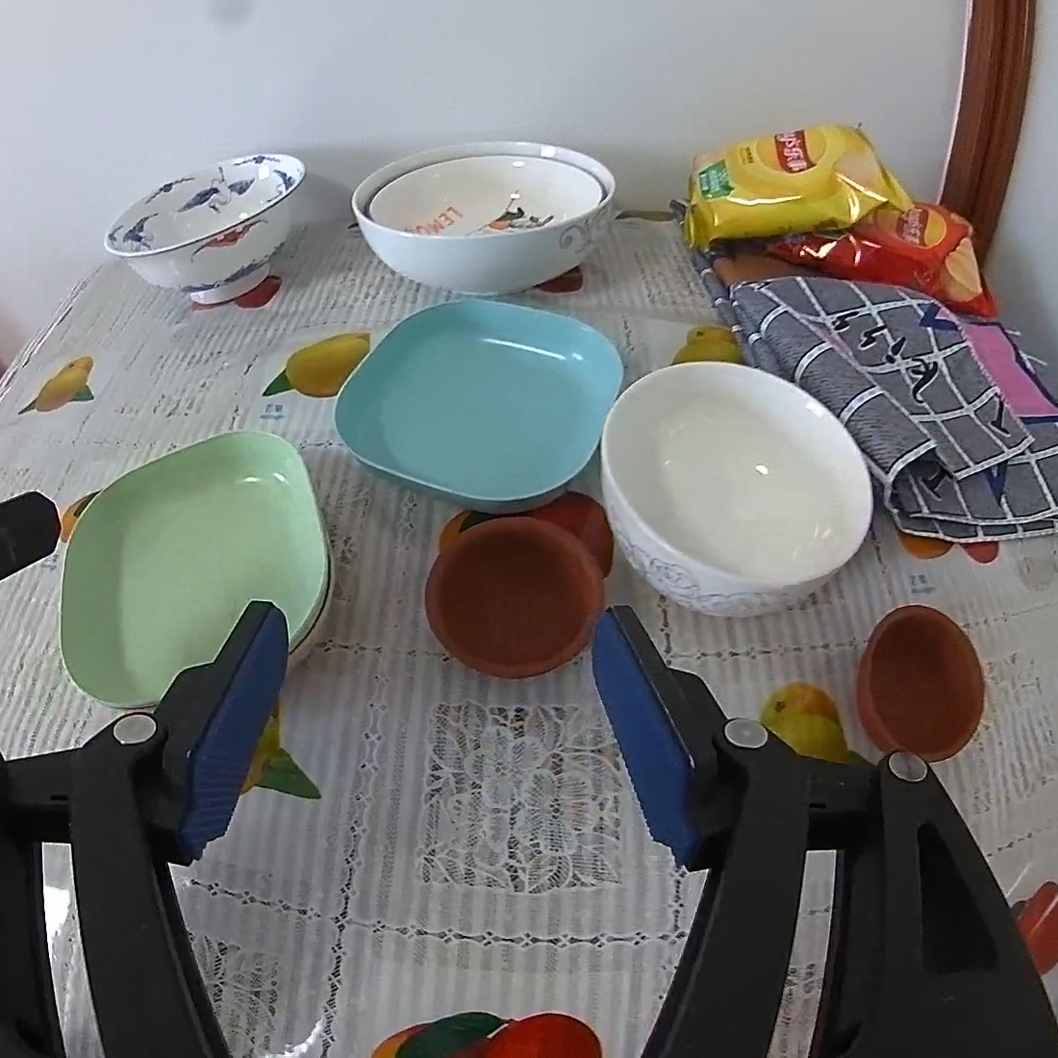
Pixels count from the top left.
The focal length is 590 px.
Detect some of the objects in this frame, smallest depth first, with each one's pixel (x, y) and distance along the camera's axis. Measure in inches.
small brown bowl: [518, 596]; 9.7 in
white bowl: [731, 490]; 10.2 in
green square plate: [160, 568]; 11.2 in
yellow chip bag: [823, 177]; 13.2 in
blue square plate: [493, 407]; 13.2 in
white bowl: [501, 261]; 14.3 in
blue floral white bowl: [212, 235]; 14.9 in
white bowl: [484, 193]; 18.9 in

